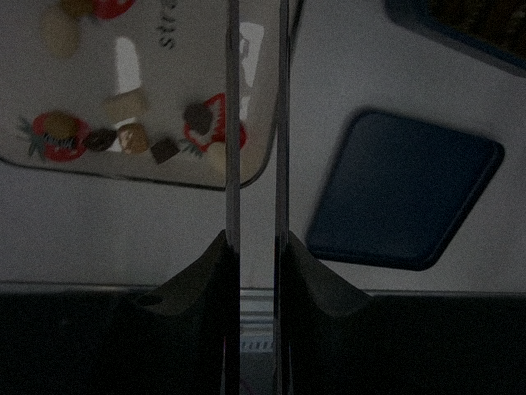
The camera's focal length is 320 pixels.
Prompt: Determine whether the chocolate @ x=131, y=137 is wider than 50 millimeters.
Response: no

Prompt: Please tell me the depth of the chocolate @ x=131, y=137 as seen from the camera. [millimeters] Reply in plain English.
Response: The distance from the camera to the chocolate @ x=131, y=137 is 291 millimeters.

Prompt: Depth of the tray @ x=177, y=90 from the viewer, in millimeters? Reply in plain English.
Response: From the viewpoint of this photo, the tray @ x=177, y=90 is 285 millimeters away.

